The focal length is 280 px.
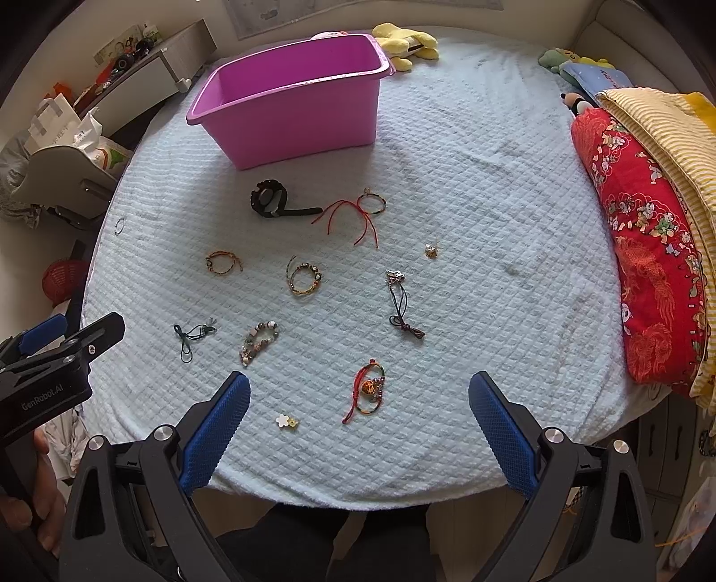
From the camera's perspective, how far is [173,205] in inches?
19.60

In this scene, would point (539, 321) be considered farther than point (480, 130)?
No

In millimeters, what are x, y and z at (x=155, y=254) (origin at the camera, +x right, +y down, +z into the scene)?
(-439, -112, 469)

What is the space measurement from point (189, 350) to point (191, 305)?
8.1cm

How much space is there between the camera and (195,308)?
1.404 ft

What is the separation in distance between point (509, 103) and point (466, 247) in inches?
20.99

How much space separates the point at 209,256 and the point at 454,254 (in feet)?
1.401

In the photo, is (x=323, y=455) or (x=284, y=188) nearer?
(x=323, y=455)

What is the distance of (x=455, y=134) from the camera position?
49.2 cm

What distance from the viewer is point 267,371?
1.279 feet

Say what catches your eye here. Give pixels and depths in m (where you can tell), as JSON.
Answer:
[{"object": "yellow striped blanket", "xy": [662, 130]}, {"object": "orange pendant", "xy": [369, 390], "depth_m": 0.364}, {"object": "folded red floral quilt", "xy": [640, 251]}, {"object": "white flower charm", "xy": [284, 421], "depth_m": 0.365}]

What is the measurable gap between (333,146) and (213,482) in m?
0.657

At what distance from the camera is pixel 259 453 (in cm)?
35.5

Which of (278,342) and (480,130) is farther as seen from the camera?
(480,130)

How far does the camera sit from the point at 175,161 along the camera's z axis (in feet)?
1.787

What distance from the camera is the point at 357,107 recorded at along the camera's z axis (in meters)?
0.385

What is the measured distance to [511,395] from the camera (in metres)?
0.351

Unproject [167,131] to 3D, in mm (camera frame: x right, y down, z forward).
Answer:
(-632, -573, 601)
